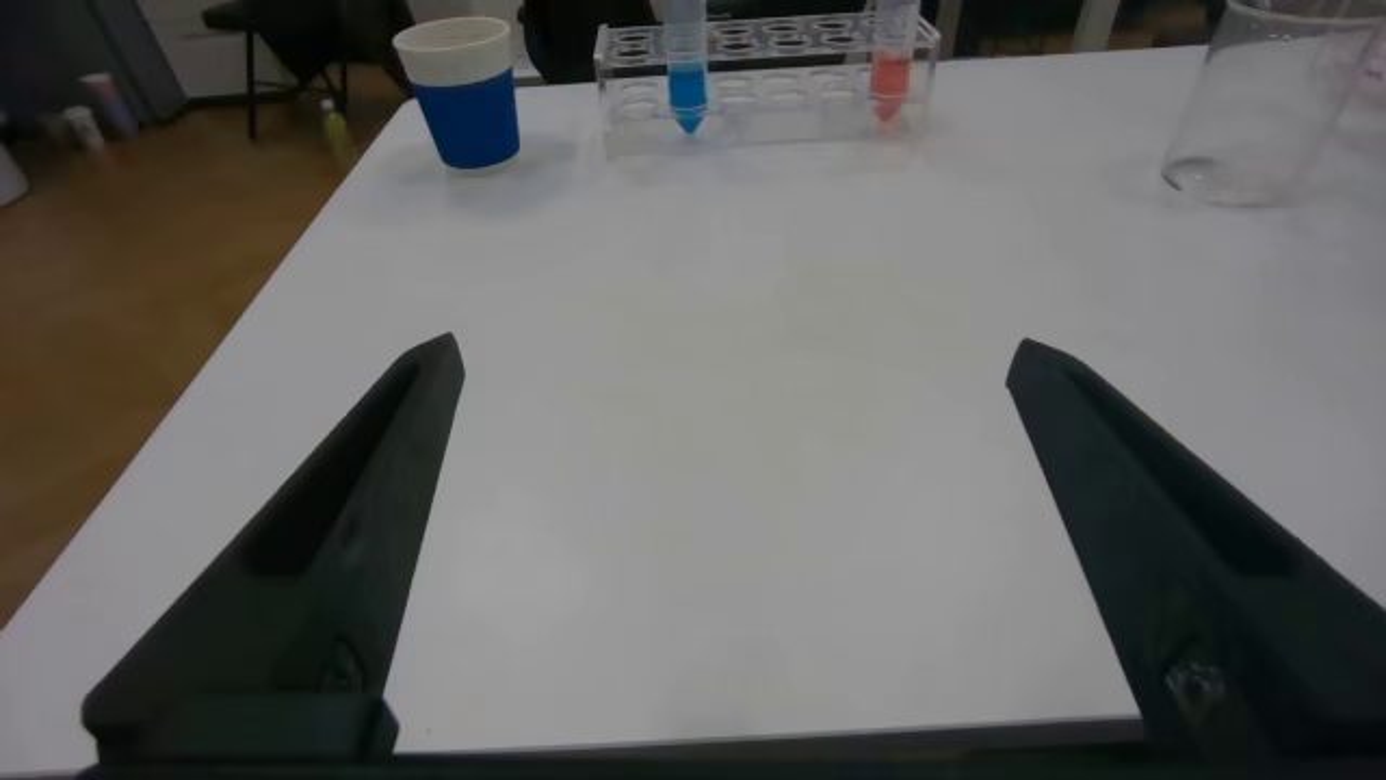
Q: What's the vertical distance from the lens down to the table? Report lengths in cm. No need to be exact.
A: 22
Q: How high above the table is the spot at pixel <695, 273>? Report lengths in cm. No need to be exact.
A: 0
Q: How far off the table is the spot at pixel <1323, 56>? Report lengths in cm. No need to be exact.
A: 9
